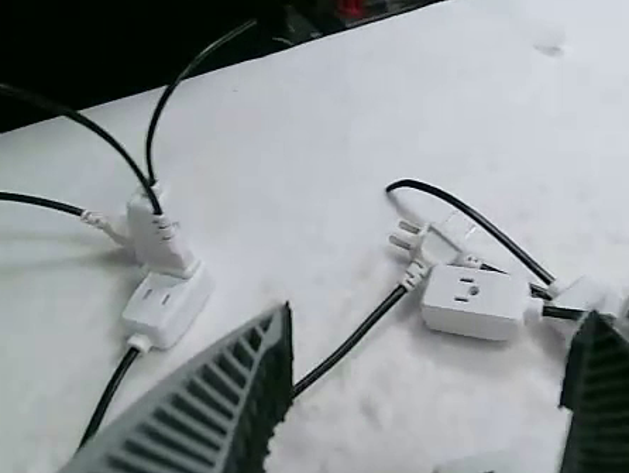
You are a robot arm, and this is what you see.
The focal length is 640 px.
Relative to the camera, the spot at pixel <577, 308> sits at a depth of 29.4 cm.
The camera sees the spot at pixel <28, 187> at a depth of 39.5 cm.
The camera sees the spot at pixel <380, 151> at a depth of 38.6 cm.
